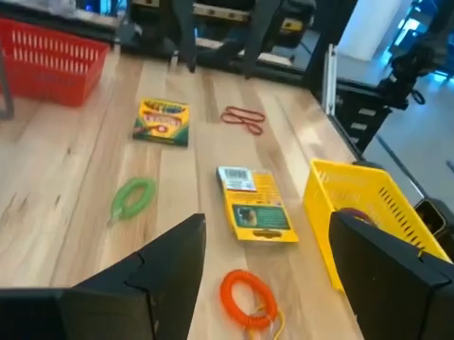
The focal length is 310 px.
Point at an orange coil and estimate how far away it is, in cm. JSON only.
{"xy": [255, 322], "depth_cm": 24.8}
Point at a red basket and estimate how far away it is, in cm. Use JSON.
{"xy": [60, 72], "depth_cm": 37.3}
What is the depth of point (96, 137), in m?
0.379
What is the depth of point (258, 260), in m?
0.305
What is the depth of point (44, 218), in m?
0.275
